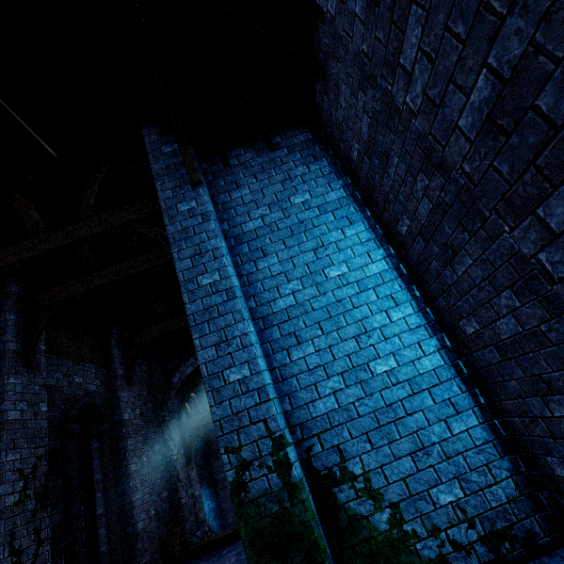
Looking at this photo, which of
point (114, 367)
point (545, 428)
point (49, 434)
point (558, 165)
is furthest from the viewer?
point (114, 367)

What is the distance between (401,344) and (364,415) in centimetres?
108

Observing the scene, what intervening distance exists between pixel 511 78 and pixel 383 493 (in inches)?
157

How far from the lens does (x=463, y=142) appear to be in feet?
6.58

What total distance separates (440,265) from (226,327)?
2885 millimetres

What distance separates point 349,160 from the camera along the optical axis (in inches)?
203

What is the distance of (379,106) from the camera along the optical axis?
12.2ft

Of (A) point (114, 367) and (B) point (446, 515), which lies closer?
(B) point (446, 515)

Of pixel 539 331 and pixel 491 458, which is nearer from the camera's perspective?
pixel 539 331

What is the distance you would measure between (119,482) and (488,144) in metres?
11.1

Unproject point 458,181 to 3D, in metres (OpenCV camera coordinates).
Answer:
(1.69, -0.96, 2.88)

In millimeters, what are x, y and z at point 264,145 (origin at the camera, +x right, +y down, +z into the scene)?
(-347, -2668, 5987)

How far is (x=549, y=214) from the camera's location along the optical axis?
161cm

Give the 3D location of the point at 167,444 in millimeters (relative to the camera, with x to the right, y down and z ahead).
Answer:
(-4444, 6327, 11613)

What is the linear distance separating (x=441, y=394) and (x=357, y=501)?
1.65 meters

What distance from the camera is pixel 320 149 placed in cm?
578

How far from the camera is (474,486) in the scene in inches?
132

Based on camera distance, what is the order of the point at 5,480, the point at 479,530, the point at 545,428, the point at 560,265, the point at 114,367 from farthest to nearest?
the point at 114,367
the point at 5,480
the point at 479,530
the point at 545,428
the point at 560,265

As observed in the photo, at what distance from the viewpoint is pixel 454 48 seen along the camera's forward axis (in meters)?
1.83

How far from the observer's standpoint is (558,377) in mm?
2523

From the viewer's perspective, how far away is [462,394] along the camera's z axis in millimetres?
3763

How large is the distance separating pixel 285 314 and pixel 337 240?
149 cm

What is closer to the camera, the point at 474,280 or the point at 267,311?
the point at 474,280
